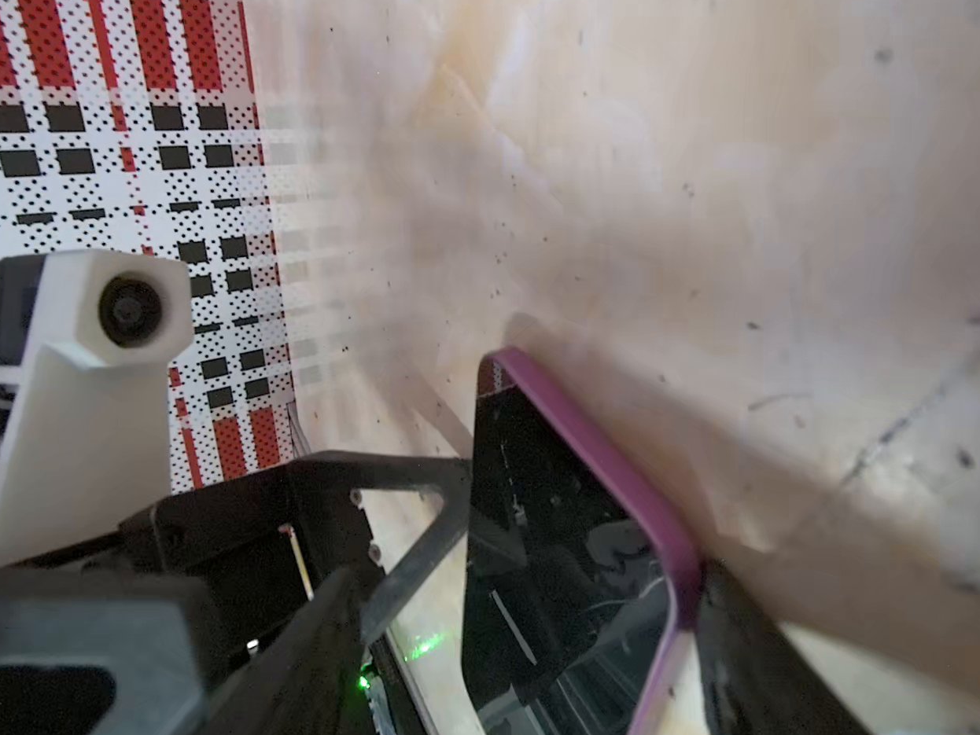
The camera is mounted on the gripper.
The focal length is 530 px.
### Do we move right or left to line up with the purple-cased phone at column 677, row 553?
right

